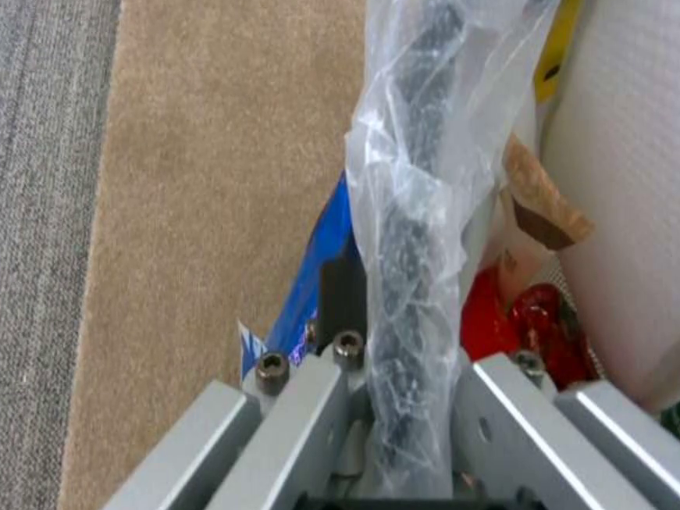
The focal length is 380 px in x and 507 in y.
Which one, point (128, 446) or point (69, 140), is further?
point (69, 140)

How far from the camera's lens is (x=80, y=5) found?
481 mm

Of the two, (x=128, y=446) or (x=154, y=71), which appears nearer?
(x=128, y=446)

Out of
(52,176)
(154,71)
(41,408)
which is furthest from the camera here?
(154,71)

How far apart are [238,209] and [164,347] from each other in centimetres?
14.4

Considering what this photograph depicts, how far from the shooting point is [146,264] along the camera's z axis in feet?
1.391

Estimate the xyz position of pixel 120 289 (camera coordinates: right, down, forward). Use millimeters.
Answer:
(-240, 28, 411)

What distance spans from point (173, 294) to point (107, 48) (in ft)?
0.854

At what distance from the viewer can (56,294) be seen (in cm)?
40.2

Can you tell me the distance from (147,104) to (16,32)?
0.167 m

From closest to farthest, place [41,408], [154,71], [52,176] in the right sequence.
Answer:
[41,408] < [52,176] < [154,71]

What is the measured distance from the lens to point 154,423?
0.384m

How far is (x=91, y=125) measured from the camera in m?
0.449

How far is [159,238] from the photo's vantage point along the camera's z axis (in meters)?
0.435

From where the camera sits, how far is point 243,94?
490 millimetres

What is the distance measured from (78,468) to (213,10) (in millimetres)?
443

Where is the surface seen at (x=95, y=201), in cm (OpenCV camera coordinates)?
(-28.2, -4.6, 43.2)

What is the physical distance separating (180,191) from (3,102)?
21.4cm

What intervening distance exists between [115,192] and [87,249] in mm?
57

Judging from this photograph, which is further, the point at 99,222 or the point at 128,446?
the point at 99,222

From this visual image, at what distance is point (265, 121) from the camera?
48.8 cm

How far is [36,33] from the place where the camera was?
1.499ft

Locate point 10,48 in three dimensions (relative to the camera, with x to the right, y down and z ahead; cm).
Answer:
(-39.6, -18.6, 44.5)
